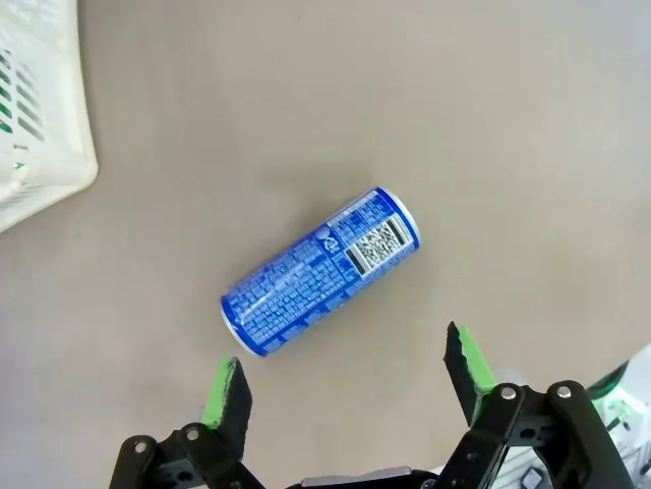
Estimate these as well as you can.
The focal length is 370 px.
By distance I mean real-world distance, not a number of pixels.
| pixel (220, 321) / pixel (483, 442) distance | 9 inches |
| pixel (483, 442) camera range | 3 inches |
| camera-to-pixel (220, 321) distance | 11 inches |
